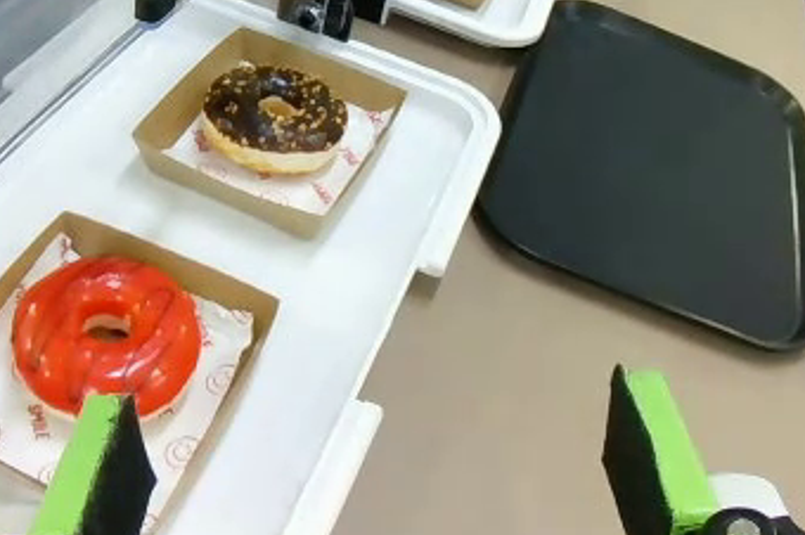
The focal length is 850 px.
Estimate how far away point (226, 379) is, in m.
0.42
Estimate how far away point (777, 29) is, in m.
0.83
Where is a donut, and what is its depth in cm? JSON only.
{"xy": [107, 325], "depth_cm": 40.9}
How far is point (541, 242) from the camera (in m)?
0.54
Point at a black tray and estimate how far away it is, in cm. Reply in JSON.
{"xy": [649, 176], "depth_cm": 60.8}
